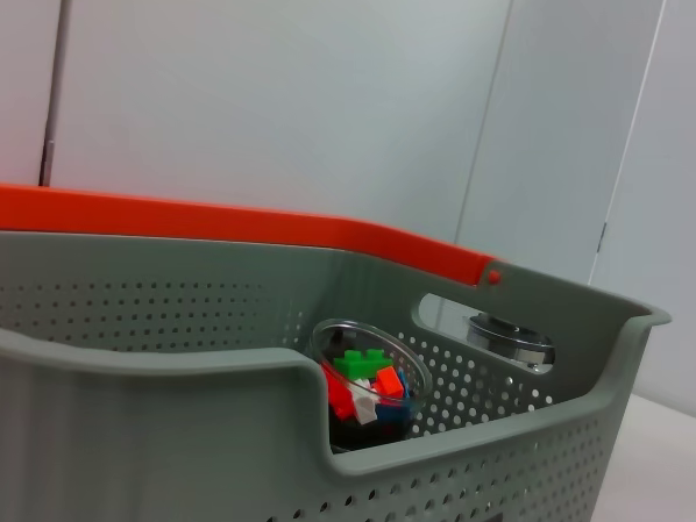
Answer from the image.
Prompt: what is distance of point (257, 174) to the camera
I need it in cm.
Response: 49.7

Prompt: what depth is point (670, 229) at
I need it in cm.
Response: 92.1

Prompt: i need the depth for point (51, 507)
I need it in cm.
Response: 16.2

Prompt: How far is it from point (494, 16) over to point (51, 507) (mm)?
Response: 586

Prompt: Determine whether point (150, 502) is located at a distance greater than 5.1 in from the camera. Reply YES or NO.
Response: YES

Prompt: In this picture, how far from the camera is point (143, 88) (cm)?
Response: 41.9

